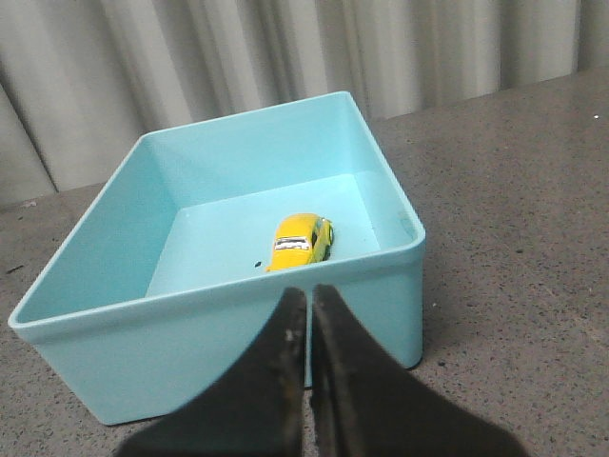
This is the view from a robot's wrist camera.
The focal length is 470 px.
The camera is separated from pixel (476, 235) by 429 millimeters.
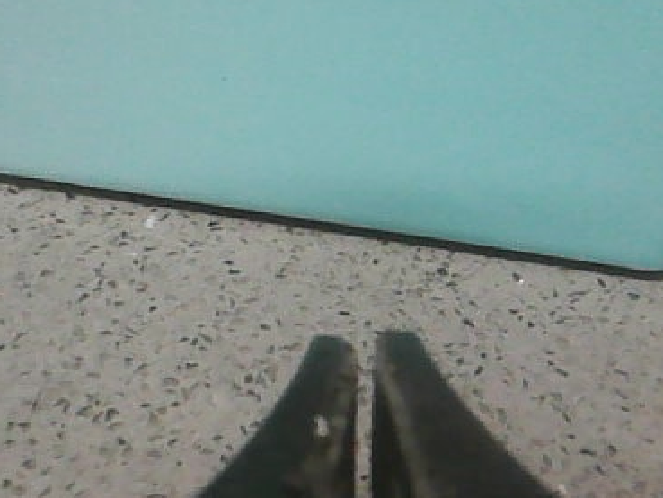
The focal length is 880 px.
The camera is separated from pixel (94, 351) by 185 millimeters.
